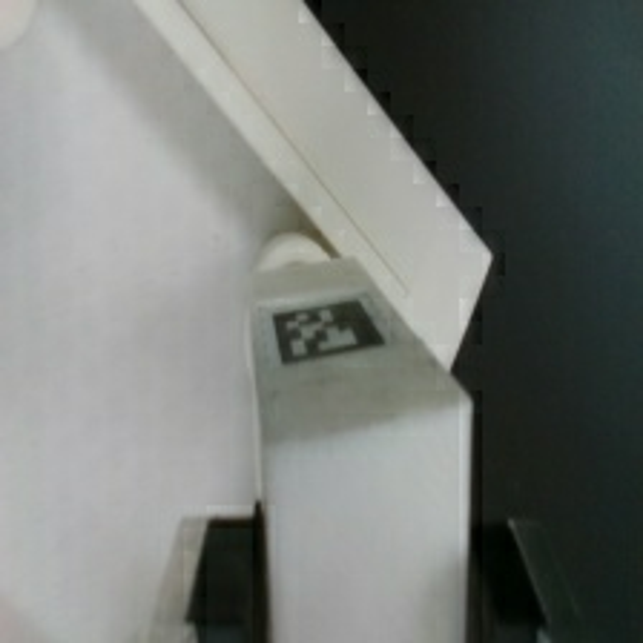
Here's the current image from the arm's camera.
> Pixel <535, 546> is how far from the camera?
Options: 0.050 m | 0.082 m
0.082 m
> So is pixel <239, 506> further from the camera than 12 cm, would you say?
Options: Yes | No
Yes
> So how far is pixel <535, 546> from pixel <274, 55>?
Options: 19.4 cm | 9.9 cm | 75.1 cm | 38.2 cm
9.9 cm
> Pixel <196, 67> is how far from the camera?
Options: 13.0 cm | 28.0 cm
13.0 cm
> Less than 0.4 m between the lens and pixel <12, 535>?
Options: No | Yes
Yes
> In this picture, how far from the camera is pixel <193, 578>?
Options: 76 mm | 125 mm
76 mm
